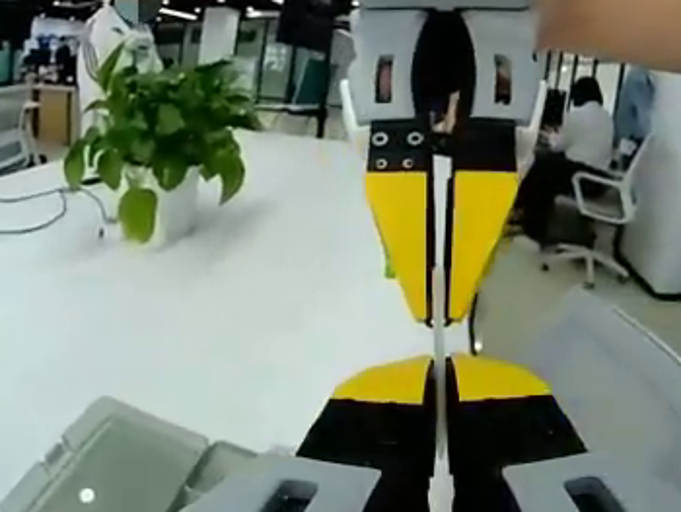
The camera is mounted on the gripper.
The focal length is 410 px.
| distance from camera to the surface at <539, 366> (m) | 0.311 |
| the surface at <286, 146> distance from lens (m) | 1.556 |
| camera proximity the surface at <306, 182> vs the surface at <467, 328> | surface at <467, 328> |
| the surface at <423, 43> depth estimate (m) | 0.146 |
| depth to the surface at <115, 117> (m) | 0.560 |
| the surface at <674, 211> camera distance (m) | 1.783 |
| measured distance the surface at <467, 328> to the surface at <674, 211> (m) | 2.183 |
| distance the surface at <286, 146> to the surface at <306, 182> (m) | 0.517 |
